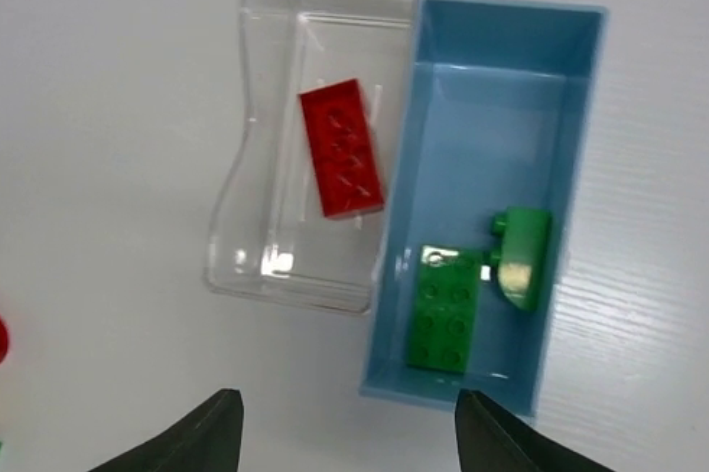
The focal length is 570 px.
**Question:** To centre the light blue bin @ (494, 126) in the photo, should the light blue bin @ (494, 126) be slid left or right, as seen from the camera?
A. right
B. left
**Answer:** B

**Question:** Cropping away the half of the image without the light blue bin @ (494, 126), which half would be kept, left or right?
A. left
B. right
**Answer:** B

